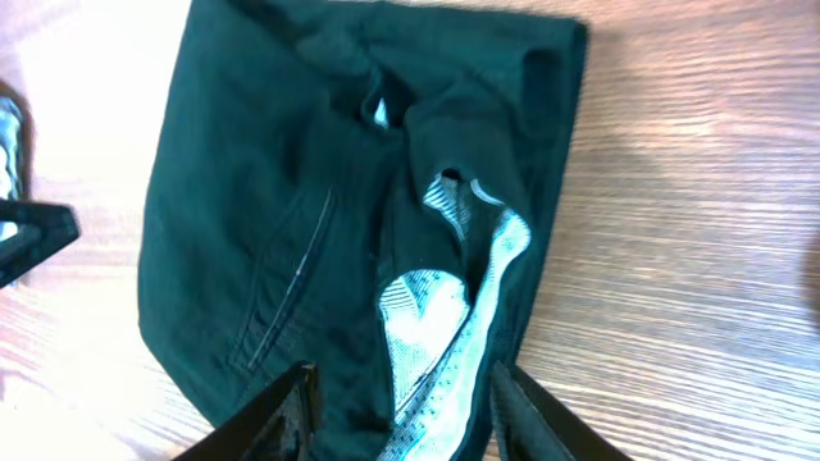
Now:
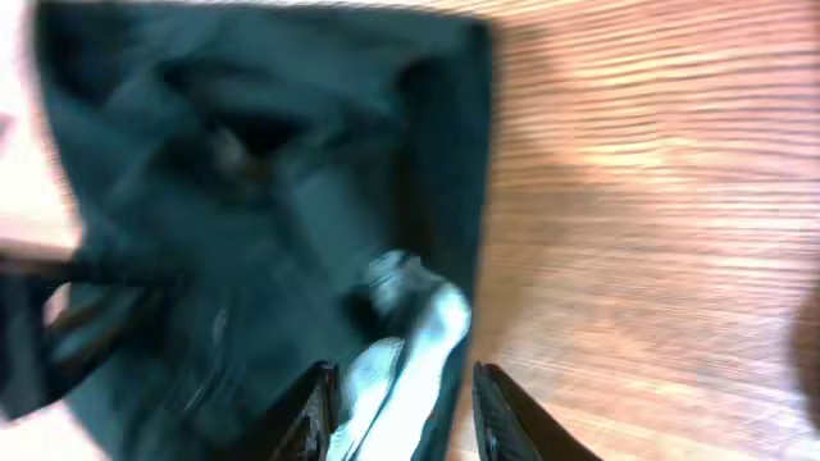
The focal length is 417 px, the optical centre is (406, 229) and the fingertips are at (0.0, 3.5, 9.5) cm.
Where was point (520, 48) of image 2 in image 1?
[606, 44]
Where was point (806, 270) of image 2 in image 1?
[819, 212]
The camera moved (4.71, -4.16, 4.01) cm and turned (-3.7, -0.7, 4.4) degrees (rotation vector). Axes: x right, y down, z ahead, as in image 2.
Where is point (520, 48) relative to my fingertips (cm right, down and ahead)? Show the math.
Match in image 1: (606, 44)
Lens distortion: small
Corrected for the turn = (606, 44) rotated by (3.7, 0.7, -4.4) degrees = (603, -6)
Shift in x = 603 - 520 = 83 px
Pixels from centre = 603 - 406 = 197 px
Depth = (focal length * move right - pixels from centre * move ahead) / shift = (417 * 4.71 - 197 * 4.01) / 83 = (1964.07 - 789.97) / 83 = 1174.1 / 83 = 14.1 cm
Right of the camera = (x - centre x) * depth / focal length = (520 - 406) * 14.1 / 417 = 3.9 cm
Down from the camera = (y - centre y) * depth / focal length = (48 - 229) * 14.1 / 417 = -6.1 cm
Offset = (right, down, depth) - fingertips = (3.9, -6.1, 14.1) - (0.0, 3.5, 9.5) = (3.9, -9.6, 4.6) cm
Would the fingertips close on that exact spot? no
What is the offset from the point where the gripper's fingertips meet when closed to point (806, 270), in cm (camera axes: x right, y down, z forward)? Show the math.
Match in image 1: (819, 212)
Lens distortion: small
Corrected for the turn = (819, 212) rotated by (3.7, 0.7, -4.4) degrees = (829, 152)
Shift in y = 152 - 270 = -118 px
Pixels from centre = 152 - 229 = -77 px
Depth = (focal length * move down - pixels from centre * move ahead) / shift = (417 * (-4.16) - (-77) * 4.01) / (-118) = (-1734.72 - (-308.77)) / (-118) = -1425.95 / (-118) = 12.1 cm
Right of the camera ≈ 11.8 cm
Down from the camera ≈ 1.2 cm
Offset = (right, down, depth) - fingertips = (11.8, 1.2, 12.1) - (0.0, 3.5, 9.5) = (11.8, -2.3, 2.6) cm
Would the fingertips close on that exact spot? no
